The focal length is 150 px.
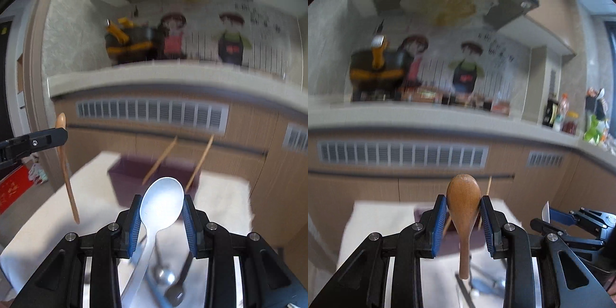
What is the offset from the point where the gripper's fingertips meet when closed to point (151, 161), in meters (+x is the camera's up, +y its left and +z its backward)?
(0.025, 0.014, -0.202)

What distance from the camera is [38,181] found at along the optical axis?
1.136 meters

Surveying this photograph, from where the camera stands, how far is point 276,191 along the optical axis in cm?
36.6

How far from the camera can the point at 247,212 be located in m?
0.286

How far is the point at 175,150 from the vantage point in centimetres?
46.5

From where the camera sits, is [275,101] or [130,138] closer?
[275,101]

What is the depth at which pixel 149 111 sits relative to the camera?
43.7 cm

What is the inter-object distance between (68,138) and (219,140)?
691 millimetres

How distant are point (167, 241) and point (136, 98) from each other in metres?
0.398

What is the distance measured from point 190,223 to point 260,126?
0.378 metres

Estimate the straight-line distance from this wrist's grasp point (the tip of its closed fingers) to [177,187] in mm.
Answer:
18

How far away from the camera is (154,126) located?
455 mm

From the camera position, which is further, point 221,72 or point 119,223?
point 221,72

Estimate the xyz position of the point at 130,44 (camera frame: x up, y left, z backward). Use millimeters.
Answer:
(471, 108, -490)

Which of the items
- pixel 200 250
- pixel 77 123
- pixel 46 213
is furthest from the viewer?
pixel 77 123

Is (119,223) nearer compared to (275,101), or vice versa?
(119,223)

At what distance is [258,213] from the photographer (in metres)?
0.434

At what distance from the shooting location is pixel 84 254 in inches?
2.50

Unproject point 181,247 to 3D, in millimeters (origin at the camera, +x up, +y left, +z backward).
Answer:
(-182, -53, -239)

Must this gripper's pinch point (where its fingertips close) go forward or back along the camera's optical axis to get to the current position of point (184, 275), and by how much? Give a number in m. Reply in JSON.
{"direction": "forward", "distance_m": 0.057}

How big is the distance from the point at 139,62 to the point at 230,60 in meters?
0.552

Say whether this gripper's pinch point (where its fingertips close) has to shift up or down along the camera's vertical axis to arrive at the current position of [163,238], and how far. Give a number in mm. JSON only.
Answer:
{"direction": "down", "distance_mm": 129}

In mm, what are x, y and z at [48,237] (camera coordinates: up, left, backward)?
(-191, 256, -237)

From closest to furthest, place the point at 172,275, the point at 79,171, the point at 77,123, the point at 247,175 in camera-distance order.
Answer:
the point at 172,275 < the point at 247,175 < the point at 79,171 < the point at 77,123

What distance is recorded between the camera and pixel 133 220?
0.086 meters

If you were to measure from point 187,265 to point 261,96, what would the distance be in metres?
0.419

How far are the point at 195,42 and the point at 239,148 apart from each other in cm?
74.9
